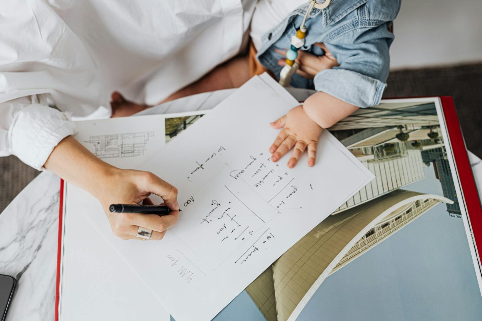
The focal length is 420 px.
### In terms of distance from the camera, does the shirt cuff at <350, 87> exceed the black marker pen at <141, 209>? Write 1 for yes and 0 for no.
1

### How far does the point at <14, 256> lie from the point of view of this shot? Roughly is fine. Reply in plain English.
About 58 centimetres.

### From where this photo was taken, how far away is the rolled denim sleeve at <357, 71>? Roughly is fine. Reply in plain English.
61 centimetres from the camera.

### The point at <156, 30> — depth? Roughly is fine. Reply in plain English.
It's 66 centimetres away.

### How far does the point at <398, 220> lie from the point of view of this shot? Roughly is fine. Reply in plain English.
Roughly 58 centimetres from the viewpoint.

